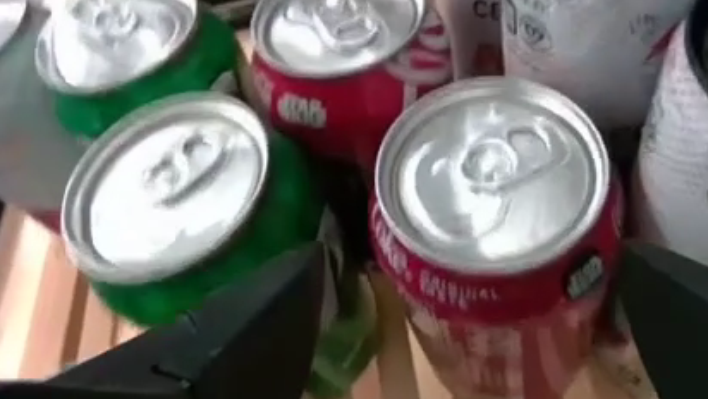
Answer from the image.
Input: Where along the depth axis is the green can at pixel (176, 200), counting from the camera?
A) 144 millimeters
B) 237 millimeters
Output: A
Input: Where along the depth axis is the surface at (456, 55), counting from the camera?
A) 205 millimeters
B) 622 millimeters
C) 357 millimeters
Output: A
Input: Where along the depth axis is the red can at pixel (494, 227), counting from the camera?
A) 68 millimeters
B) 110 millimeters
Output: B
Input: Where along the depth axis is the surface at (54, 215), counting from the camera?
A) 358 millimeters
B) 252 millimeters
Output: B
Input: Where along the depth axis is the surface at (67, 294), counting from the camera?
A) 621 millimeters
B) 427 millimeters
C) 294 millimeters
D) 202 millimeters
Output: C
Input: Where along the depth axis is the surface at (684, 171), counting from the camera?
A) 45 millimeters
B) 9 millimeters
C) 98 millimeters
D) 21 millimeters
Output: C
